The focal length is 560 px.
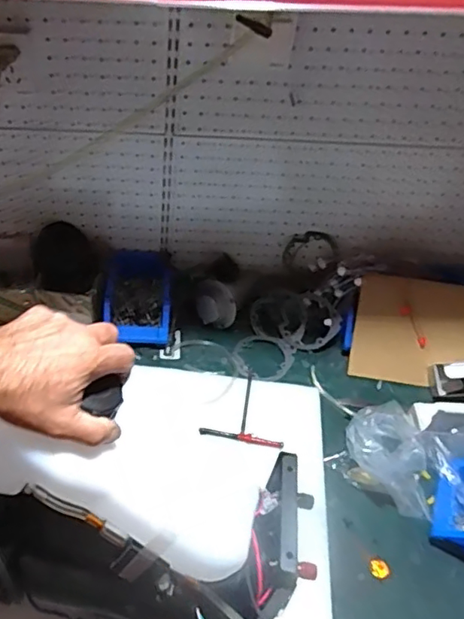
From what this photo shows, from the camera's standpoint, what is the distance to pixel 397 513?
83.9 cm

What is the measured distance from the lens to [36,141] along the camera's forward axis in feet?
2.878

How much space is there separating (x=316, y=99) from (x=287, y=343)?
1.330 feet

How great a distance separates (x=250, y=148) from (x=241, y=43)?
6.94 inches

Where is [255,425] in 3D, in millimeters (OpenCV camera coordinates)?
(33, 185, 893)

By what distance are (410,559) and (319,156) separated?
62.3 cm

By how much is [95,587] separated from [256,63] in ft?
2.393

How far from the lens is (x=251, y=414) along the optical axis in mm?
907

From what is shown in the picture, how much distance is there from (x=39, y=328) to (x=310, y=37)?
601mm

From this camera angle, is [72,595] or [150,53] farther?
[150,53]

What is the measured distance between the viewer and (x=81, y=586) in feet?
2.017

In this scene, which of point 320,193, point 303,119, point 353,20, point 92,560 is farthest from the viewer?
point 320,193

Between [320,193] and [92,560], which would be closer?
[92,560]

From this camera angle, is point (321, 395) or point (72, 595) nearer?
point (72, 595)

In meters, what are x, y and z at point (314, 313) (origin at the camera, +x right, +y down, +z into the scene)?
(0.144, 0.008, 1.047)

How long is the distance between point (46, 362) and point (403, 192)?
2.530 feet

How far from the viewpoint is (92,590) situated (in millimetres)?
620

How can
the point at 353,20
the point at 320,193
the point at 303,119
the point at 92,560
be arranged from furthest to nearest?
1. the point at 320,193
2. the point at 303,119
3. the point at 353,20
4. the point at 92,560

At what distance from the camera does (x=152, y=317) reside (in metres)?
1.025

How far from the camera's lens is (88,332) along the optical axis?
1.484 feet

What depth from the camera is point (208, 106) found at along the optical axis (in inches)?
34.34

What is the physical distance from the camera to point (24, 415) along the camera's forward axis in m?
0.410

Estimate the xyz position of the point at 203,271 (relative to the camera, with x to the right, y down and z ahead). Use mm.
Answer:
(-58, -70, 1057)
